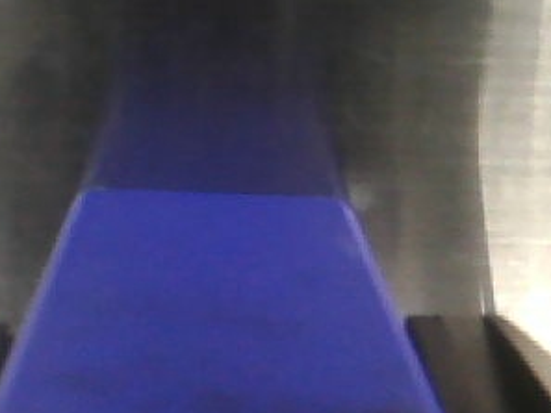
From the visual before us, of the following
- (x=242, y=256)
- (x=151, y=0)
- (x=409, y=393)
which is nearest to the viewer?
(x=409, y=393)

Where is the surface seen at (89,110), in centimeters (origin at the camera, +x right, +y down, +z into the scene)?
(-2.9, -1.5, 14.1)

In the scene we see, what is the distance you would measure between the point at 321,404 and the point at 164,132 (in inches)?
2.81

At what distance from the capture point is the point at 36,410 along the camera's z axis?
7.6cm

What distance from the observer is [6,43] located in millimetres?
136

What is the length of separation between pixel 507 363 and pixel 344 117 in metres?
0.05

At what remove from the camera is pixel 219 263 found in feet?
0.36

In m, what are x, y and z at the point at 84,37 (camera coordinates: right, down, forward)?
(-0.029, -0.026, 0.137)

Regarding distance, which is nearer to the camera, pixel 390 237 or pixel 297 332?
pixel 297 332

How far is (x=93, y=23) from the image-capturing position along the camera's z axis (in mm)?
136

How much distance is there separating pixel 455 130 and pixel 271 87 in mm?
30

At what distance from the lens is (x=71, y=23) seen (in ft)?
0.45

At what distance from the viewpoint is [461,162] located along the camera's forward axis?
5.81 inches

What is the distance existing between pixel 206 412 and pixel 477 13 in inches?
3.35

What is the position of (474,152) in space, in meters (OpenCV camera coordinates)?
(0.031, -0.009, 0.147)

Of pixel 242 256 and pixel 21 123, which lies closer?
pixel 242 256

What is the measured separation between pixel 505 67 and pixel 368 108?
22 mm

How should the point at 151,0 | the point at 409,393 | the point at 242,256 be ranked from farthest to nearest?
the point at 151,0 → the point at 242,256 → the point at 409,393

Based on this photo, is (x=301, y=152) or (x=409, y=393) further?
(x=301, y=152)

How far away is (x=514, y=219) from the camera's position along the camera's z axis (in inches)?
5.96

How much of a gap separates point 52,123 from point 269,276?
53mm

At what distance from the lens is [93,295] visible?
9.9 centimetres

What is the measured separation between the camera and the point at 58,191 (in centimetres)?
14.5
